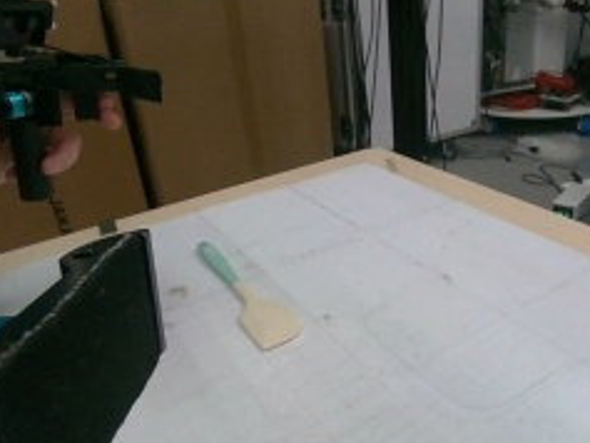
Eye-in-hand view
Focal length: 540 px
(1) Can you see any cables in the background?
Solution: Yes, several cables.
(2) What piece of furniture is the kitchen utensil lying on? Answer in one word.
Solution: Table
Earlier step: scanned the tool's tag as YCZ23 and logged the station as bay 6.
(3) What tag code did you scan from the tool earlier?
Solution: YCZ23
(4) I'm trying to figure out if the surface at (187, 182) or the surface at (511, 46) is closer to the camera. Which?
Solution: the surface at (187, 182)
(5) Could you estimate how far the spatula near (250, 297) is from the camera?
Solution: 1.7ft
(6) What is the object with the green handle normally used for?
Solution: It is normally used for mixing, scraping or spreading food.
